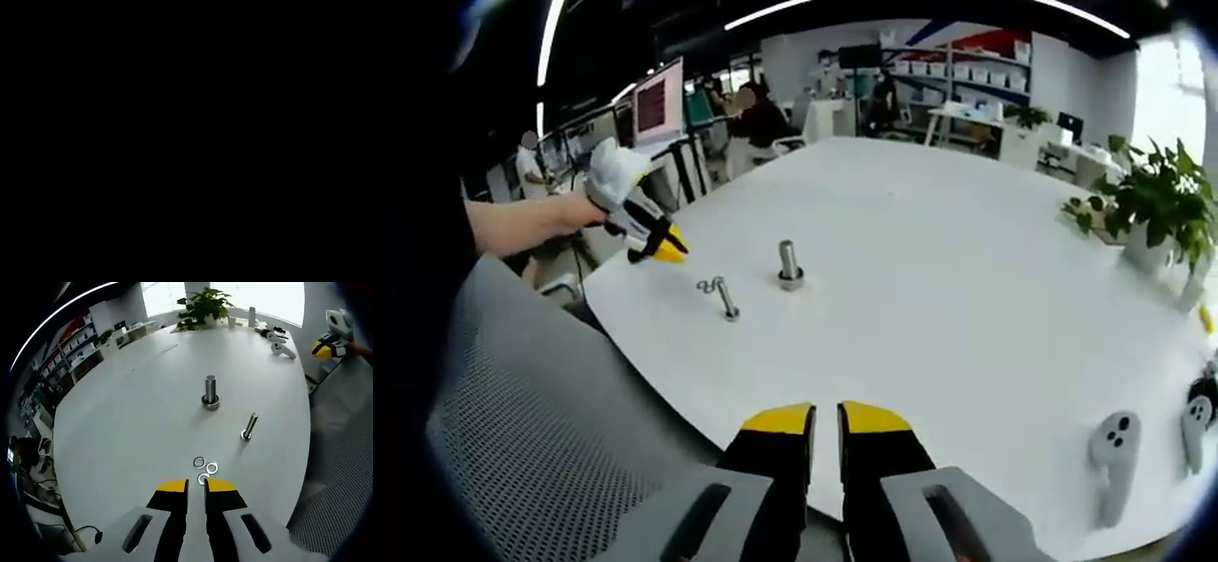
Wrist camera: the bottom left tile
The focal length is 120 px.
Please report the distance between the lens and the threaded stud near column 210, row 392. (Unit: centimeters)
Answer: about 21.2 centimetres
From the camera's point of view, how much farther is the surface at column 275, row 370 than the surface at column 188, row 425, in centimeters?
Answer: about 8.6 centimetres
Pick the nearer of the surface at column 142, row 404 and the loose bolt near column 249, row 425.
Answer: the loose bolt near column 249, row 425
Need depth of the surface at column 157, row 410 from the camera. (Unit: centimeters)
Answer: about 26.0 centimetres
